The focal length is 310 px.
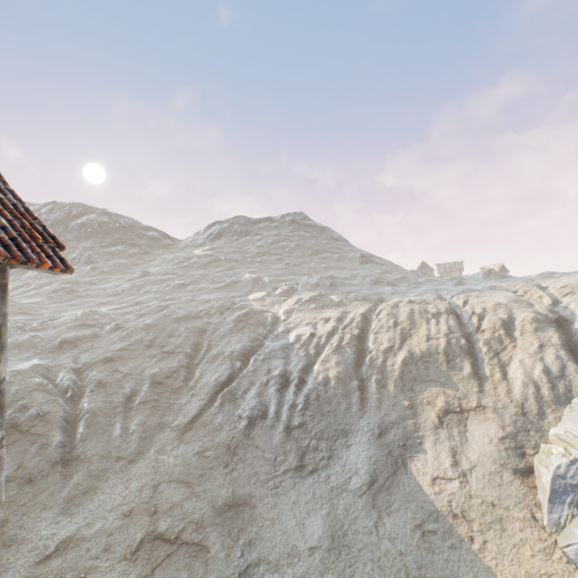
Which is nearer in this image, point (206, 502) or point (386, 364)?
point (206, 502)

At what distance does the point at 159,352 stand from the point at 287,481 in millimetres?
20076

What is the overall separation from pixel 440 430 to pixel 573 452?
20.5 ft

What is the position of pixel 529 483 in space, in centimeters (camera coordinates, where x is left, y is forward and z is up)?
(-1178, 1536, -959)

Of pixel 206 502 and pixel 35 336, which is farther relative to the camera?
pixel 35 336

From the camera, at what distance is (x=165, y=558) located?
43.8ft

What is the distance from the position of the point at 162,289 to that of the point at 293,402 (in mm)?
40598

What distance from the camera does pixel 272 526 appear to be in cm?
1514

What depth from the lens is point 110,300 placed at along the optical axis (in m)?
51.8

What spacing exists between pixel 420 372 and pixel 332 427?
9029mm

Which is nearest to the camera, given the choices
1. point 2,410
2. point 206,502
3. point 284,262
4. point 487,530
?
point 2,410

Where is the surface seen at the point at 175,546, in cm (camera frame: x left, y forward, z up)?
(521, 1389, -1181)

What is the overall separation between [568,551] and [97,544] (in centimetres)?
1998

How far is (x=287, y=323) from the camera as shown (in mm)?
38341

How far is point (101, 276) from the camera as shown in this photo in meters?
68.4

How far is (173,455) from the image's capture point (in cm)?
1945

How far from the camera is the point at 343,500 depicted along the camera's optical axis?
16148mm

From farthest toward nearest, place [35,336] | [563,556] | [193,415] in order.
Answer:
1. [35,336]
2. [193,415]
3. [563,556]

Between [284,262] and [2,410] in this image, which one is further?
[284,262]

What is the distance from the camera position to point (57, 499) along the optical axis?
16423 millimetres

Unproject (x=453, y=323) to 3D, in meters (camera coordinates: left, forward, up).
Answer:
(-15.87, 30.61, -3.49)

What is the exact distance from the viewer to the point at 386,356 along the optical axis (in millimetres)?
28044

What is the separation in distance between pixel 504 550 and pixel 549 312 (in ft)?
79.1
